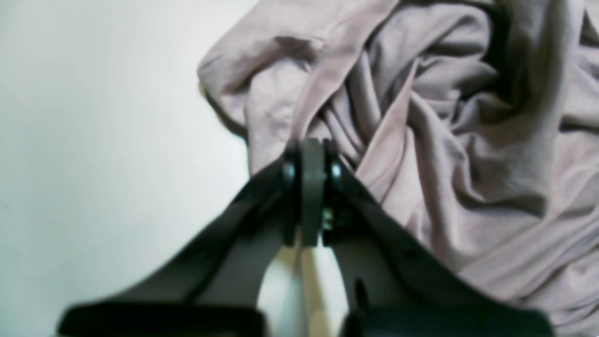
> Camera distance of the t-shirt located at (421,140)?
I'd estimate 14.8cm.
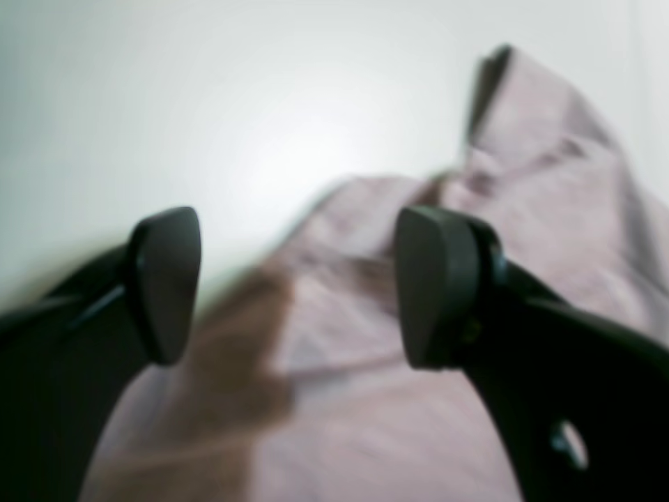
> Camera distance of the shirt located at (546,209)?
I'd estimate 24.4cm.
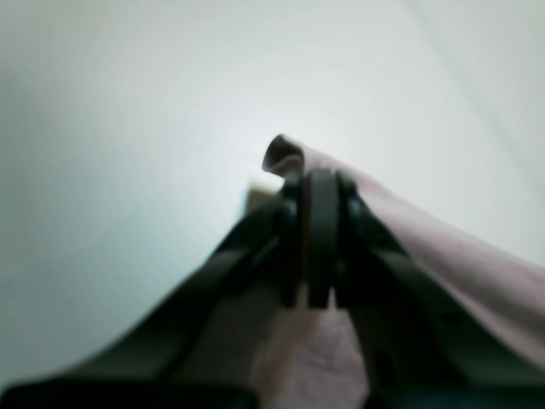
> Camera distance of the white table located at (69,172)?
I'd estimate 18.4cm.
